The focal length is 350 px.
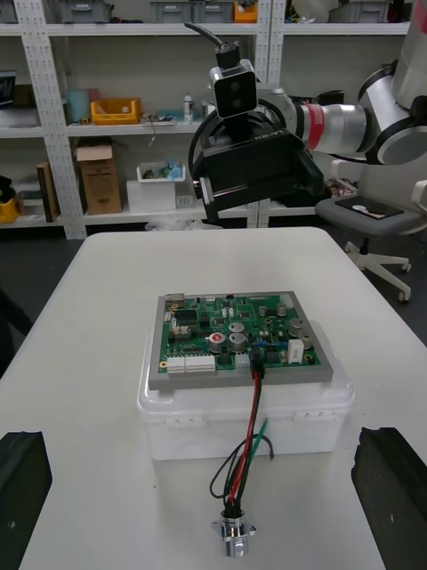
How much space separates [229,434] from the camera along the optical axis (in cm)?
40.9

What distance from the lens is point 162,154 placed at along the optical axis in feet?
8.66

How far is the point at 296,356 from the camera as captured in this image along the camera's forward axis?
37.1 cm

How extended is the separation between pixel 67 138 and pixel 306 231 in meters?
1.89

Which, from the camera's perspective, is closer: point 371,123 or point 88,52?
point 371,123

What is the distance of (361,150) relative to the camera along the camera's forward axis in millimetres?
485

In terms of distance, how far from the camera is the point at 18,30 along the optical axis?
1.99 m

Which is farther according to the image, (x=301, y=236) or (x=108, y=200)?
(x=108, y=200)

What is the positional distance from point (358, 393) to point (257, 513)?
24.9 cm

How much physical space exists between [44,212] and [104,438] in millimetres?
2479

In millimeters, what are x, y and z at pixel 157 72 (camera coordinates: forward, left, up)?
(2447, 373, 1494)

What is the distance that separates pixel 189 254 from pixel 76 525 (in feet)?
2.24

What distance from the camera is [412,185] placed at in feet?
6.03

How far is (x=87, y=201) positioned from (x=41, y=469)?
2.65 meters

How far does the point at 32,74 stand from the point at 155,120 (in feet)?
2.56

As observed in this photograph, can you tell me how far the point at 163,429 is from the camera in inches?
15.71

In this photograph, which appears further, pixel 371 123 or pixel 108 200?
pixel 108 200

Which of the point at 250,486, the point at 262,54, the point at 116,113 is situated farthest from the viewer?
the point at 116,113

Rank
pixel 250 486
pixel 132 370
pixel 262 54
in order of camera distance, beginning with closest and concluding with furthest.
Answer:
pixel 250 486 < pixel 132 370 < pixel 262 54

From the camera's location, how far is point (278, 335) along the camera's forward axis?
0.42 metres

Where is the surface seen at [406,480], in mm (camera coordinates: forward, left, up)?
(80, -46, -46)

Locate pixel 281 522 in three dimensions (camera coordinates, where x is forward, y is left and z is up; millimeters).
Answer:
(381, -78, -263)

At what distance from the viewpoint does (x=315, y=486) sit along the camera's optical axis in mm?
414
